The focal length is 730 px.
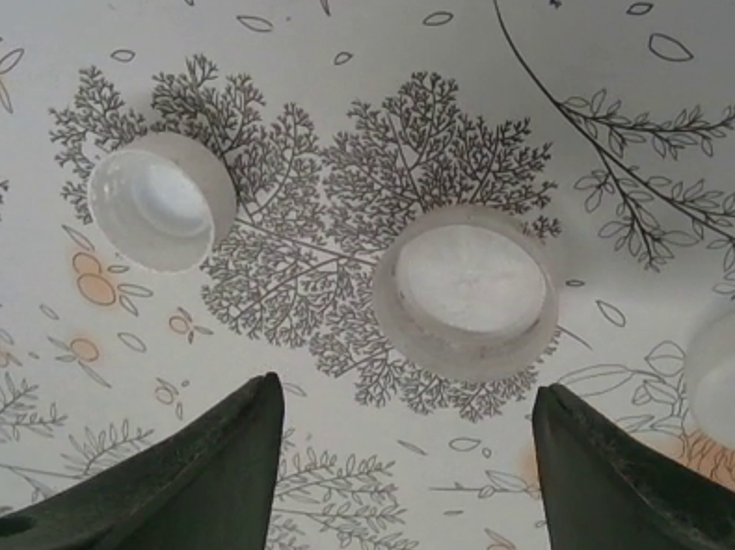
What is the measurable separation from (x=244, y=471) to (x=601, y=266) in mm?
89

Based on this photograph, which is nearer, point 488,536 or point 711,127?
point 711,127

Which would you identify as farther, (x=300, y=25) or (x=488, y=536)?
(x=488, y=536)

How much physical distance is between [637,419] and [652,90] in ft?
0.27

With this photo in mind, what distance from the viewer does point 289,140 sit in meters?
0.17

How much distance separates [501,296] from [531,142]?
0.03 meters

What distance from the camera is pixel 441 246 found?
0.16 metres

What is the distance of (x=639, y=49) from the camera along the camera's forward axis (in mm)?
135

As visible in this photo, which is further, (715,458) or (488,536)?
(488,536)

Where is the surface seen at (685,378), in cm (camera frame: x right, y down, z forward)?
(7.4, 2.4, 16.4)

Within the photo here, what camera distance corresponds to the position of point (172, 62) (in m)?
0.16

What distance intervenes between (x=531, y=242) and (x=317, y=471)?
104mm

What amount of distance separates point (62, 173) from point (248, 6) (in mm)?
69

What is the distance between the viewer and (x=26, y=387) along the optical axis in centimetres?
23.3

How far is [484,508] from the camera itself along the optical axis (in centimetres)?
20.6

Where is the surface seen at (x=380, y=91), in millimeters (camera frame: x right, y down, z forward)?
(3, -38, 153)

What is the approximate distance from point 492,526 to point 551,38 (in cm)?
13.9

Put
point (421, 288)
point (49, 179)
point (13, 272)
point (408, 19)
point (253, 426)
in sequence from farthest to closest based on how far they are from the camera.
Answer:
1. point (13, 272)
2. point (49, 179)
3. point (421, 288)
4. point (408, 19)
5. point (253, 426)

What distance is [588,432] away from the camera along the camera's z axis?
0.11 metres

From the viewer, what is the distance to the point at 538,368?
177 millimetres

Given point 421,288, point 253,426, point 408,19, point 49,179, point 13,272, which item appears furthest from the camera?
point 13,272

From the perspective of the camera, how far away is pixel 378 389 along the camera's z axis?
7.66 inches

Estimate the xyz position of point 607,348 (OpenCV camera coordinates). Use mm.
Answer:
(57, 17, 169)
